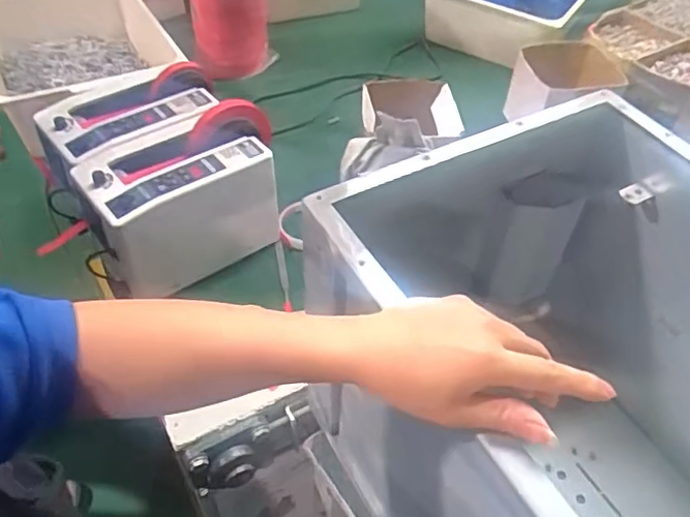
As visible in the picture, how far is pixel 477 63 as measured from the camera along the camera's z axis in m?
1.196

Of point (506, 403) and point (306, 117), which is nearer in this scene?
point (506, 403)

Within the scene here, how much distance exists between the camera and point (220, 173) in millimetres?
710

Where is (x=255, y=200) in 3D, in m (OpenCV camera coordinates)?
(-0.110, -0.071, 0.743)

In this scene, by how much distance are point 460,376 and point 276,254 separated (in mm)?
545

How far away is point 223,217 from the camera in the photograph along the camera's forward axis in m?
0.746

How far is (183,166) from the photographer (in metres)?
0.706

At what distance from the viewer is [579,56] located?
983 mm

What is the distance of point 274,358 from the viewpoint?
1.143 feet

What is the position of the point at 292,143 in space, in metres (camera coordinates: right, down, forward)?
(-0.083, -0.181, 0.960)

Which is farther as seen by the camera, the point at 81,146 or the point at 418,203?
the point at 81,146

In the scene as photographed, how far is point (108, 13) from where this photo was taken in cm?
112.9

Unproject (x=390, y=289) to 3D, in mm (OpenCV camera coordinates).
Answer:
(30, 20, 400)

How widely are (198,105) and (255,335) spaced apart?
53.2cm

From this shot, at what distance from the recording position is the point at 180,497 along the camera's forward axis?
129.2cm

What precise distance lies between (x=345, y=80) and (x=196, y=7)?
0.302 m

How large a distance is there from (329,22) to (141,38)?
37.3 cm

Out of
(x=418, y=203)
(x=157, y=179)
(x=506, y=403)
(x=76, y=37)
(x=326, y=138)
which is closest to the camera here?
(x=506, y=403)

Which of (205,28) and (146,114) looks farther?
(205,28)

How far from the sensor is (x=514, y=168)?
0.546 m

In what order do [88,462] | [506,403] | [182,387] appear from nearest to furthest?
[506,403] < [182,387] < [88,462]

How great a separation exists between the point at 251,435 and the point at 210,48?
830mm

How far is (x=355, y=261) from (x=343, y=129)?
598 mm
